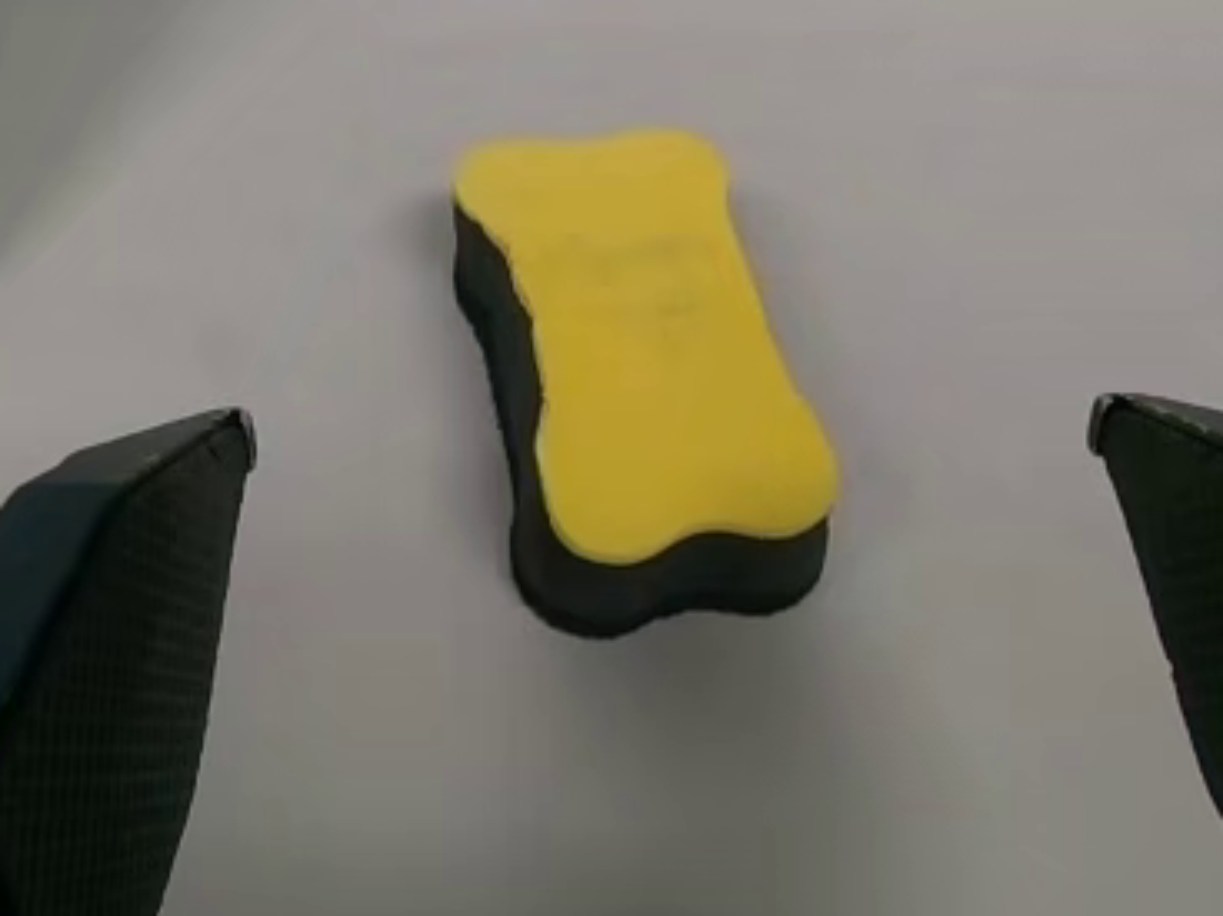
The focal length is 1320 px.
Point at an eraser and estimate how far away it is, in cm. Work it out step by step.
Position in the image: (641, 378)
Edge pixels: (498, 405), (779, 348)
Size in the image = √((779 - 498)² + (405 - 348)²) = 287 px
Actual size ≈ 3.5 cm
Distance from the camera = focal length · actual size / size in the image = 1320 · 3.5 / 287 = 16.1 cm
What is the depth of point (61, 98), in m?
0.204
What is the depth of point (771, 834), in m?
0.140
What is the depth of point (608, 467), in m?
0.146
